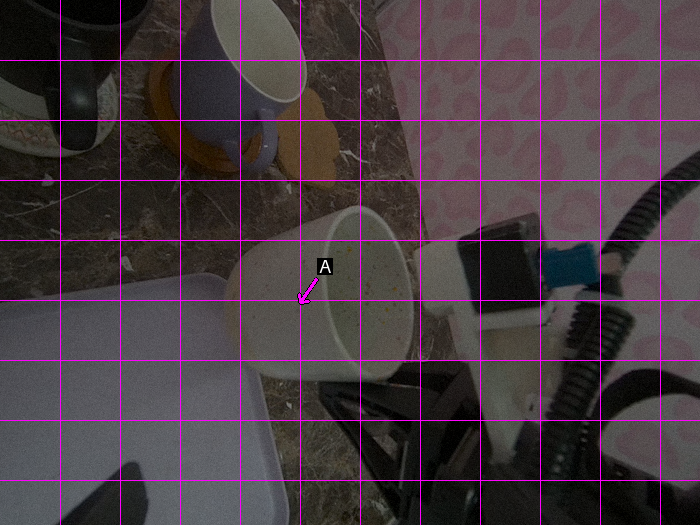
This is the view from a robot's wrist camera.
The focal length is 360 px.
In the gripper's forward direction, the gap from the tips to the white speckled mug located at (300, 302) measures 0.091 metres.
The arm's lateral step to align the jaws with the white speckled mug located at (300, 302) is 0.004 metres to the left.
